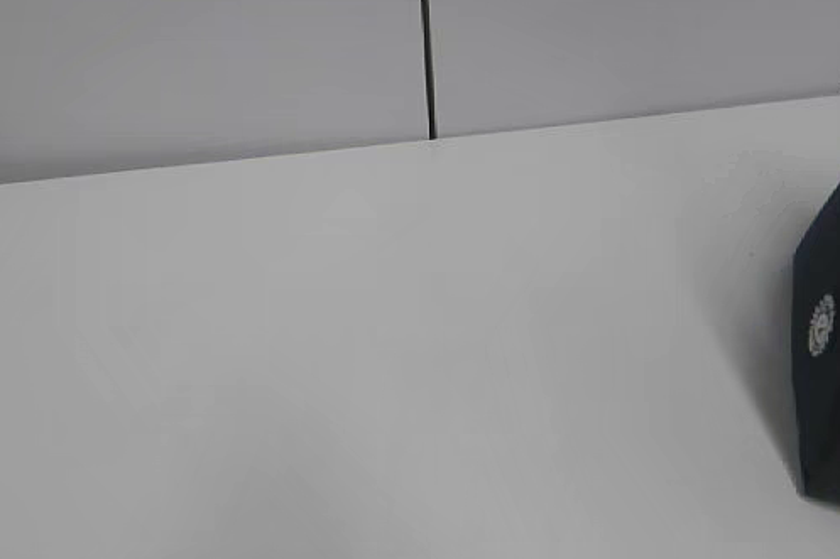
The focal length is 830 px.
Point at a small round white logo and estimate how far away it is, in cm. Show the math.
Position in the image: (820, 328)
Opposite edges: (816, 355), (827, 294)
Size in the image = √((827 − 816)² + (355 − 294)²) = 62 px
Real size ≈ 3.3 cm
Distance = focal length × real size / size in the image = 830 × 3.3 / 62 = 44.2 cm
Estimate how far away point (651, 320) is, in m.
0.522
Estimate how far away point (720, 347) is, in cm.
50.4
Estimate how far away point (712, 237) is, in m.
0.585
